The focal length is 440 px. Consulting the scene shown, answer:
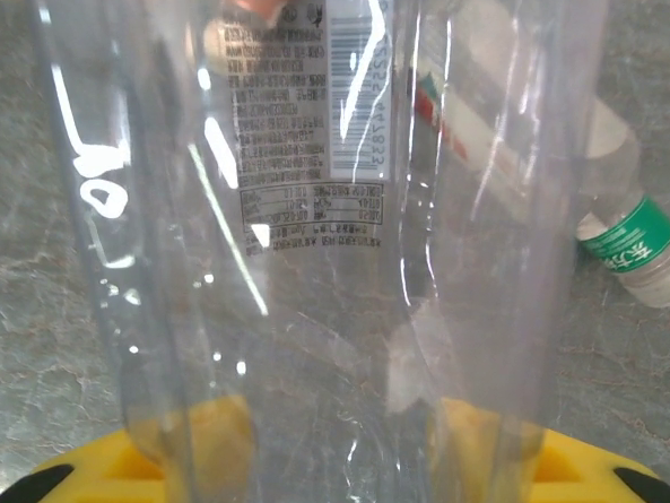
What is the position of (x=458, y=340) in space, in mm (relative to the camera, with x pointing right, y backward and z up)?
(69, -245, -50)

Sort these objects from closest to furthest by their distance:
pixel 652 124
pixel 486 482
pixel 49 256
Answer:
pixel 486 482, pixel 49 256, pixel 652 124

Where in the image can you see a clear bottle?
[314,211]

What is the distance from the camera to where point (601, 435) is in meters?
0.248

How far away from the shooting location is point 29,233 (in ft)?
0.782

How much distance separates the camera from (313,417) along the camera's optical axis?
234 mm

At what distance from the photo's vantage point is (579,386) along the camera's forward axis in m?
0.252

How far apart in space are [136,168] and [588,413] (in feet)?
0.959

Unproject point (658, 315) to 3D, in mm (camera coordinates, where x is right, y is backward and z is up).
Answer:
(198, -265, -40)

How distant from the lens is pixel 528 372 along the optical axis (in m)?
0.247

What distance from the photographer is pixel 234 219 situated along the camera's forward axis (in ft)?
0.815

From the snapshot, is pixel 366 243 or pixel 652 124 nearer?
pixel 366 243

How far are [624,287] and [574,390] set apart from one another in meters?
0.072

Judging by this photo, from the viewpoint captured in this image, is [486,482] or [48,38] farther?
[48,38]

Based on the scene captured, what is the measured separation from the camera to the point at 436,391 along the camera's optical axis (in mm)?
246

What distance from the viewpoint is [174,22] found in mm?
263

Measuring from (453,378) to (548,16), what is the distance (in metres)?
0.250

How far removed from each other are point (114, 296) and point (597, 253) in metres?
0.265
